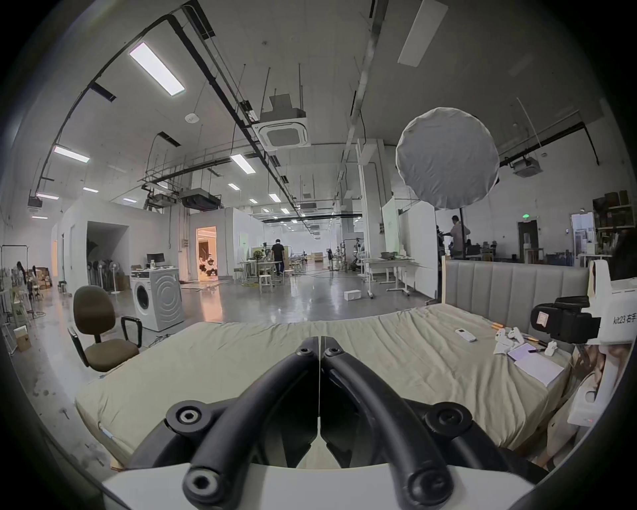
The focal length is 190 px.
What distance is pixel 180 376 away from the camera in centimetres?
53.9

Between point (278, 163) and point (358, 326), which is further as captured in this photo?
point (278, 163)

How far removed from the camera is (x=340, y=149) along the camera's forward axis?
6.827 metres

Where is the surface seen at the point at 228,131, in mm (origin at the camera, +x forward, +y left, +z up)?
(4939, 3020, 4141)

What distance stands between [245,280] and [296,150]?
543.1 cm

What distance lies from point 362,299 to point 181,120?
280.26 inches

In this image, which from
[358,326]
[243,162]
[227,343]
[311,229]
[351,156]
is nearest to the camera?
[227,343]

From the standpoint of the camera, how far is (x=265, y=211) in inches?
332.10

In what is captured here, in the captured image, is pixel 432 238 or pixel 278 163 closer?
pixel 432 238

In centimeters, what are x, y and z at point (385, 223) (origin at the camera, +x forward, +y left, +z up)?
(482.8, -179.5, 87.0)

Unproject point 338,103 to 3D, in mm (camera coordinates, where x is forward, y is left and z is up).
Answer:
(4353, -569, 4462)

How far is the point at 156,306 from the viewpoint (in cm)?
183.4

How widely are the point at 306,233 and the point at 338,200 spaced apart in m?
2.211

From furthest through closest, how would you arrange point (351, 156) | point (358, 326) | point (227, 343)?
point (351, 156), point (358, 326), point (227, 343)

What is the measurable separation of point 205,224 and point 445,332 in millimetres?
8478

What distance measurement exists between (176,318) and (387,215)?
5.006m

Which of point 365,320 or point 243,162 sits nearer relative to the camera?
point 365,320

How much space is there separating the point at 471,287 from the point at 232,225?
25.214ft

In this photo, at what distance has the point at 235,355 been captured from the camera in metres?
0.778

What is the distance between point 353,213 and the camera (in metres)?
8.151

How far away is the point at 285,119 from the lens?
8.993 ft

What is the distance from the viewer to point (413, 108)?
418.7 cm

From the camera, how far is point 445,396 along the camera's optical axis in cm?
39.6
